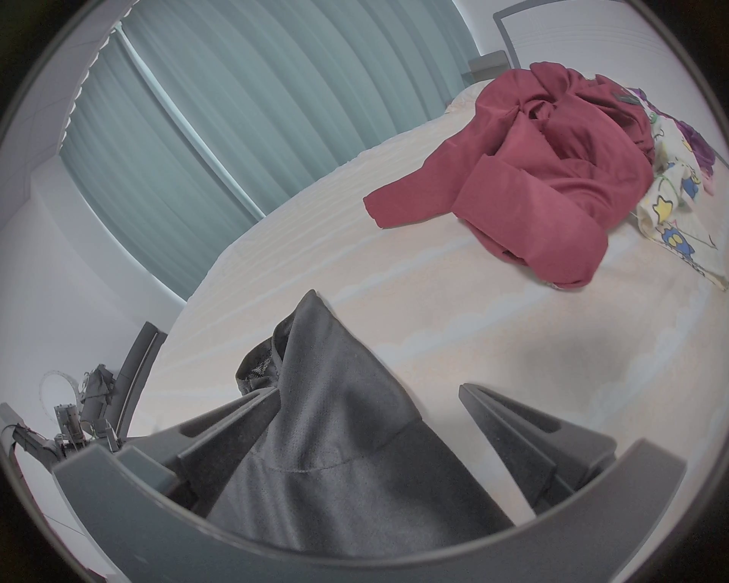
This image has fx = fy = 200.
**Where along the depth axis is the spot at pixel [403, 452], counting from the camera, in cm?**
about 8.0 centimeters

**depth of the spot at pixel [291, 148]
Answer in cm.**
about 100.2 centimeters

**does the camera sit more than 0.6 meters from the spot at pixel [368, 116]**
yep

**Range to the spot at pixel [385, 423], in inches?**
about 3.7 inches

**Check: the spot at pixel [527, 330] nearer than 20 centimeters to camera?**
yep

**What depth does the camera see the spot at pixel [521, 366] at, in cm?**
about 8.2 centimeters

